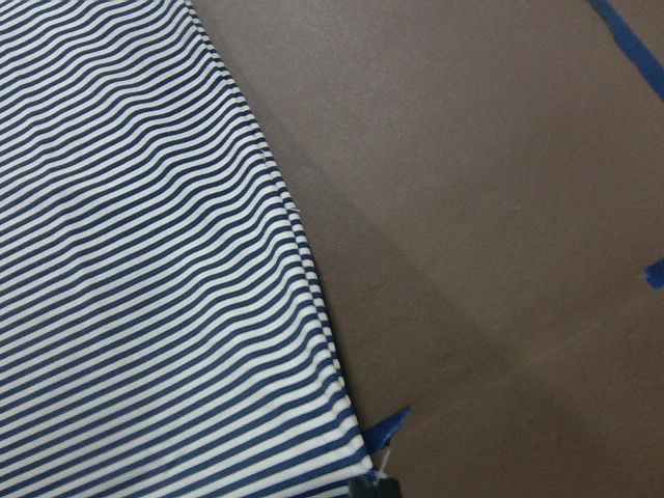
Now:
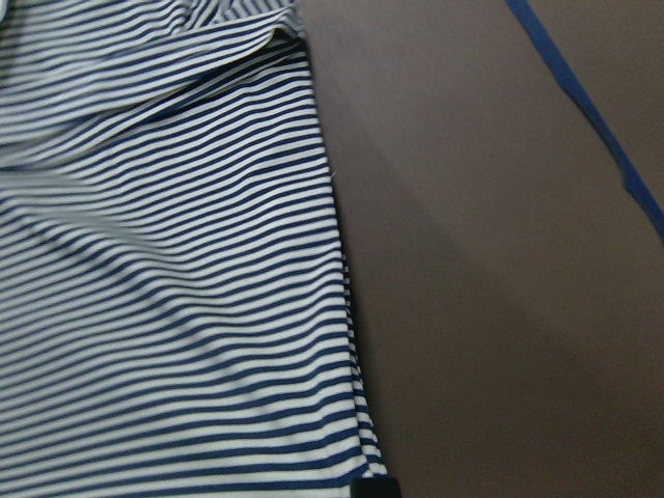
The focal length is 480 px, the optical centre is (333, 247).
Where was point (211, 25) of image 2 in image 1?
out of view
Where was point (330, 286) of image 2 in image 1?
moved
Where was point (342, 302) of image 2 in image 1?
moved
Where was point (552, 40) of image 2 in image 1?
out of view
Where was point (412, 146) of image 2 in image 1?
out of view
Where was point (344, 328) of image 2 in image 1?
moved
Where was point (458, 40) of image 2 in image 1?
out of view
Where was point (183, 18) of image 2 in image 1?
out of view
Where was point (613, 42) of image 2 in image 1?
out of view
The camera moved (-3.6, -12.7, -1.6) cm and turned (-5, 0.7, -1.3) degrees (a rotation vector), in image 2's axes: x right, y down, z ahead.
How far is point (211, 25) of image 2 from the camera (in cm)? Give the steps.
In image 1: out of view, so can't triangulate
Estimated depth ~ 28.6 cm
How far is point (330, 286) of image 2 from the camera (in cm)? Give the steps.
In image 1: it moved, so can't triangulate
Estimated depth ~ 25.3 cm
